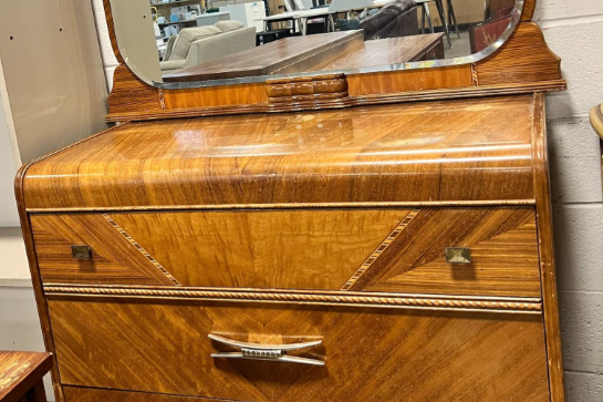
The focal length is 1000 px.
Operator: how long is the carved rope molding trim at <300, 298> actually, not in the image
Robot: 3 ft
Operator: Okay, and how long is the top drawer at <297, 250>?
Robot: 3 ft
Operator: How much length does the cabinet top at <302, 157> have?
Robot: 3 ft
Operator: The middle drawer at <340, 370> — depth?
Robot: 7 ft
